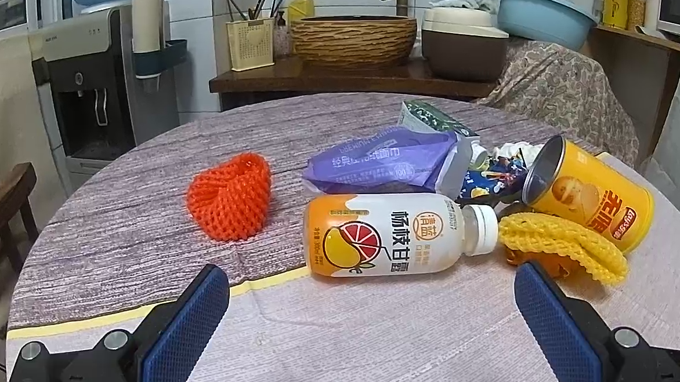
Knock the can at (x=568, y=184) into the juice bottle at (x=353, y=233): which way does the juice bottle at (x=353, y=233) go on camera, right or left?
Left
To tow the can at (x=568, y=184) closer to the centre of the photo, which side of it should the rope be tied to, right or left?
Left
